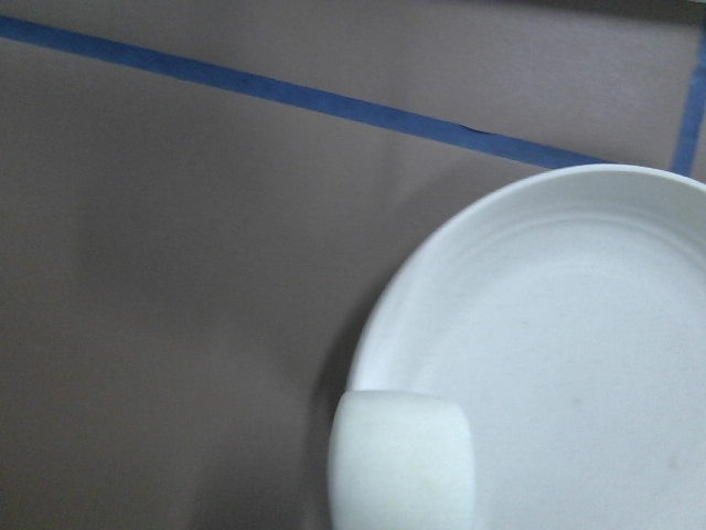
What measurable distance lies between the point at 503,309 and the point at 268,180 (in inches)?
4.58

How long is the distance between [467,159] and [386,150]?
0.036 meters

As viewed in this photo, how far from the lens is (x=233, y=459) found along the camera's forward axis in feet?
0.721

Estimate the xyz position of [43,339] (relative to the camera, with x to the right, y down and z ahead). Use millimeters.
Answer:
(-133, 31, 220)

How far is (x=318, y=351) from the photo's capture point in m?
0.223

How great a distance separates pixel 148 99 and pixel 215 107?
0.097 ft

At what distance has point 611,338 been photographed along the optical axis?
22.3 centimetres

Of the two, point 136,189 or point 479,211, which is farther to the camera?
point 136,189

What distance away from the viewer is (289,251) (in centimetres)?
22.5

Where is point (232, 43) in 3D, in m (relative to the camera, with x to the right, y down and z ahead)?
(-0.054, -0.099, 0.227)

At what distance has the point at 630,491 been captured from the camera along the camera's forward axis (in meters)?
0.218

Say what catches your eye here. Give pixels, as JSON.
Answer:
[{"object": "bun", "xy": [399, 457]}]

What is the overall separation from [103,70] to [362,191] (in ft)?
0.413

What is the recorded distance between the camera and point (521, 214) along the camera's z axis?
8.26 inches

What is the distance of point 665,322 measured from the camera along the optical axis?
224 mm

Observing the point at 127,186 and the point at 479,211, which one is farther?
the point at 127,186

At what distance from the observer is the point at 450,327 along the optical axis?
0.714 ft
